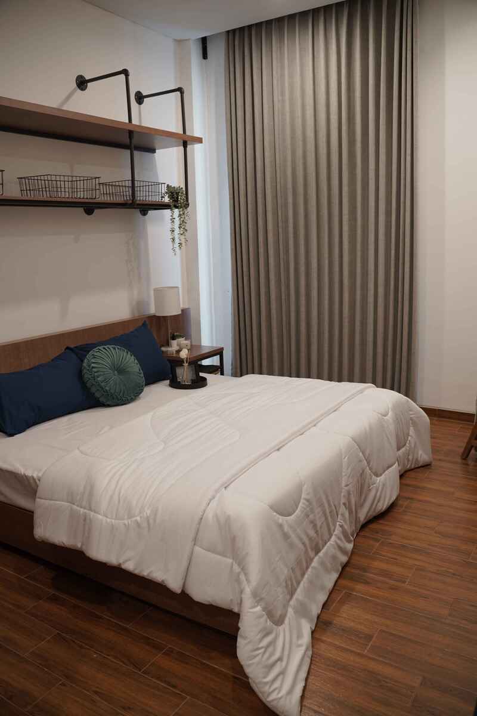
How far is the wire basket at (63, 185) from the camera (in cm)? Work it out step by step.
Opposite edges: (19, 185), (99, 188)
Real size ≈ 49.2 cm
Size in the image = √((99 - 19)² + (188 - 185)²) = 80 px
Focal length ≈ 560 px
Depth = focal length · real size / size in the image = 560 · 49.2 / 80 = 344.4 cm
